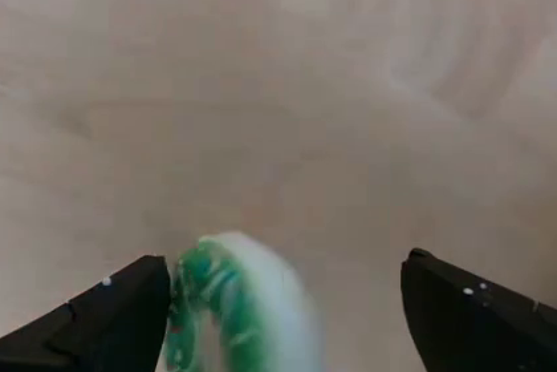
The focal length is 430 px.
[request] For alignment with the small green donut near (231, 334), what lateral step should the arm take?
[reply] left 1.3 cm
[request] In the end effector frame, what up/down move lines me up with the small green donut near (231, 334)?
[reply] down 0.7 cm
